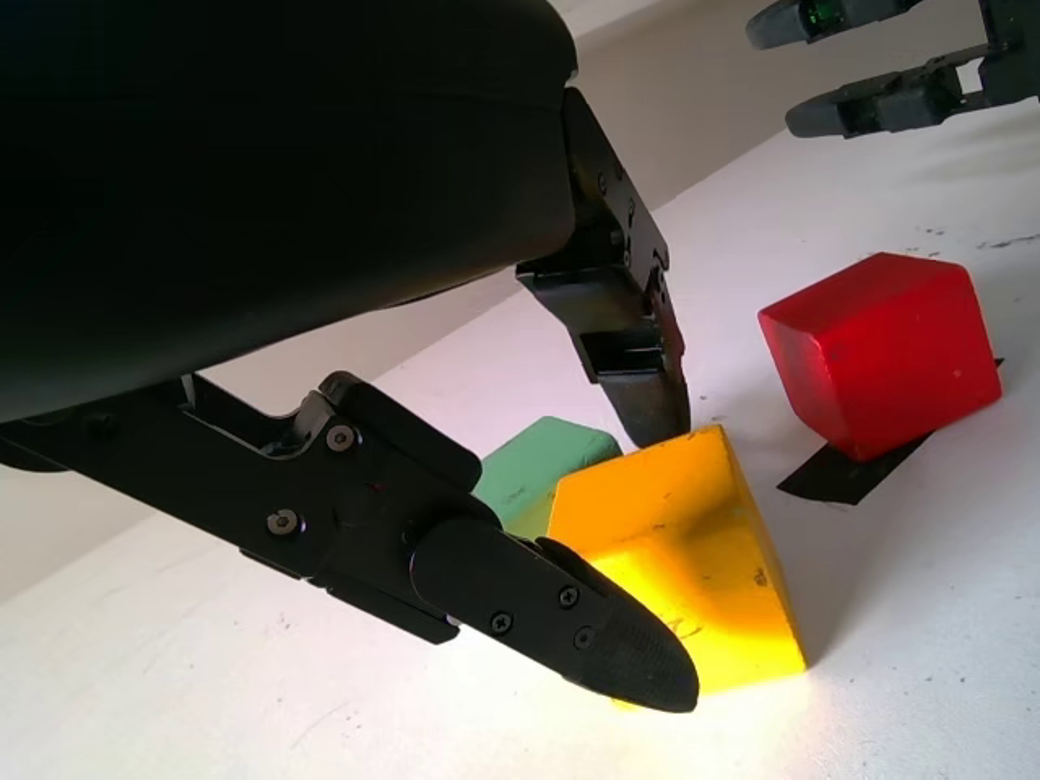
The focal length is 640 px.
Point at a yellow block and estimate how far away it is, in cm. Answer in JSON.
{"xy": [667, 519], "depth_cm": 14.1}
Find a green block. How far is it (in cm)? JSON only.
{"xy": [525, 470], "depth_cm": 20.1}
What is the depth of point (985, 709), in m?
0.13
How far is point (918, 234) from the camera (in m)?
0.36
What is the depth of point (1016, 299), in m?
0.26
